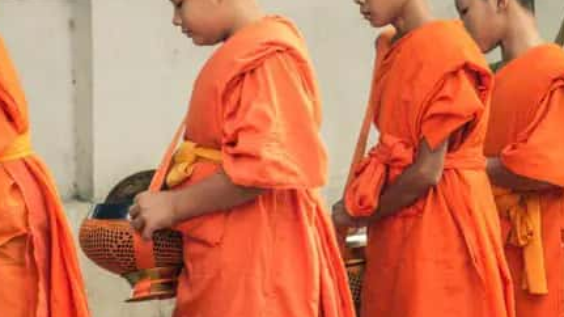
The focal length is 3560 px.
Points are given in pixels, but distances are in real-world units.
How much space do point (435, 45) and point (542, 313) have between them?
1366mm

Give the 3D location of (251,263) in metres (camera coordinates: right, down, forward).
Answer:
(-0.09, 0.32, 10.89)

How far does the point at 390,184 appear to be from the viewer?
39.7 feet

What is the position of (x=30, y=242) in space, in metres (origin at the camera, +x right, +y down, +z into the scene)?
(-0.73, 0.25, 10.36)

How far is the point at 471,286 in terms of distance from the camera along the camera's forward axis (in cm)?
1214

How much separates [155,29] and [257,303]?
176 inches

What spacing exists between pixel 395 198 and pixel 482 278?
0.40 m

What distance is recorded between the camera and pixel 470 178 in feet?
40.1

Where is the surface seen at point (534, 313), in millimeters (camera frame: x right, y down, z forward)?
(914, 561, 12890)

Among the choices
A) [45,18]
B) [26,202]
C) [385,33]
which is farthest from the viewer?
[45,18]

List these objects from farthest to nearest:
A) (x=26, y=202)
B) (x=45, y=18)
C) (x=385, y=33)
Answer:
(x=45, y=18) > (x=385, y=33) > (x=26, y=202)

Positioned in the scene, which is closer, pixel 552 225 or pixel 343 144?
pixel 552 225

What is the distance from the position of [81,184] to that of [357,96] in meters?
1.56

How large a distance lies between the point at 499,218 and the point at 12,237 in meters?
3.09

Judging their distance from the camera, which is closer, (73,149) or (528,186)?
(528,186)

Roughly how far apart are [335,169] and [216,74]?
16.9ft

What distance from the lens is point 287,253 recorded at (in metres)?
11.0

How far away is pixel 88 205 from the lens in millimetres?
14964

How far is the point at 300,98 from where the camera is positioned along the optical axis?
10812 mm

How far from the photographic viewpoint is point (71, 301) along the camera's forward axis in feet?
34.6

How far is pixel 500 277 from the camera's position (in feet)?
40.2

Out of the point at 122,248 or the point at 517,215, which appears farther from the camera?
the point at 517,215

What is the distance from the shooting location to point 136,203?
10.9 metres
